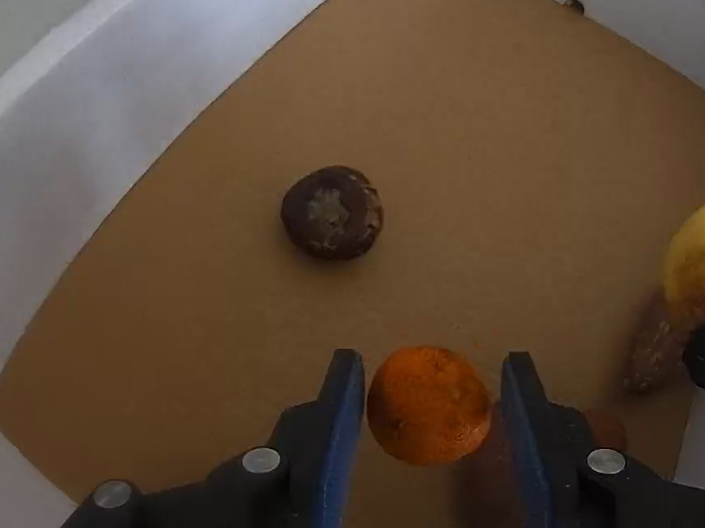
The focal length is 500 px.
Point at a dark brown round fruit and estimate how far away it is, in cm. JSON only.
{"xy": [332, 213], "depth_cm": 19.9}
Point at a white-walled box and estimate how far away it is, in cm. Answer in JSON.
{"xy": [134, 79], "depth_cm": 16.6}
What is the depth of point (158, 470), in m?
0.155
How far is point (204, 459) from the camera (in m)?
0.162
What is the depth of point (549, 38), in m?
0.338
